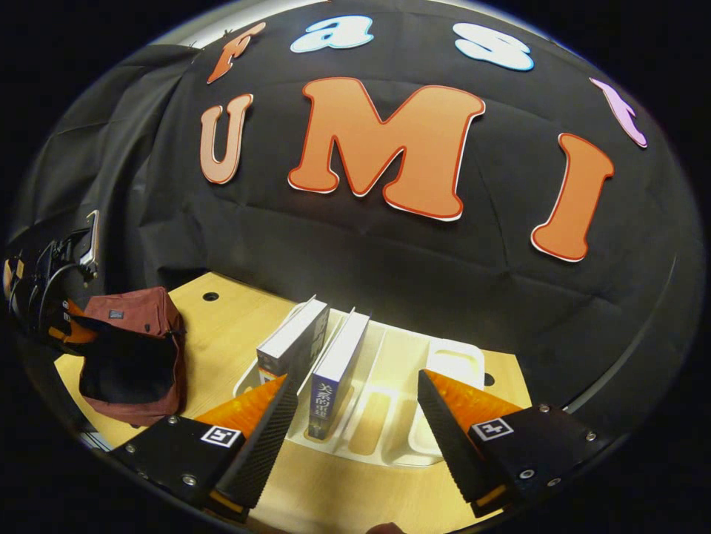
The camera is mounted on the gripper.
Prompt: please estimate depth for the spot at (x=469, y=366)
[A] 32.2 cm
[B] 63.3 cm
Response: A

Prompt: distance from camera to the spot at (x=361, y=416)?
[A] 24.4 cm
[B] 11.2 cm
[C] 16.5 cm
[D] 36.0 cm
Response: D

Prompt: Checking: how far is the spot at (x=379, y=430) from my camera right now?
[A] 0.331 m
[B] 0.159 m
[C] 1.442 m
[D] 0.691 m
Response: A

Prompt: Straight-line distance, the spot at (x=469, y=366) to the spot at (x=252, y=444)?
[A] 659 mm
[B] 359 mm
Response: B

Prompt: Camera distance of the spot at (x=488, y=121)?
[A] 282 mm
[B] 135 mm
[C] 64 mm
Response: A

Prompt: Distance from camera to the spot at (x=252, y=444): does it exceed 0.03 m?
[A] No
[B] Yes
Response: B

